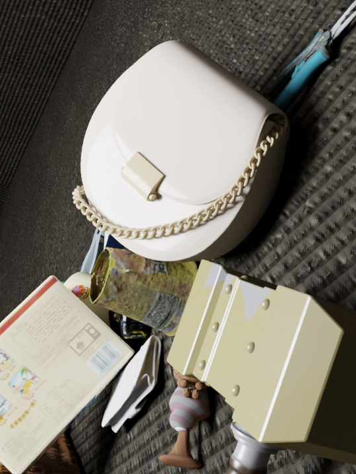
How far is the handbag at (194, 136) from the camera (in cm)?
64.6
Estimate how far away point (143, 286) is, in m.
0.667
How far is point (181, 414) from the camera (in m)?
0.568
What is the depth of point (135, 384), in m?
0.735
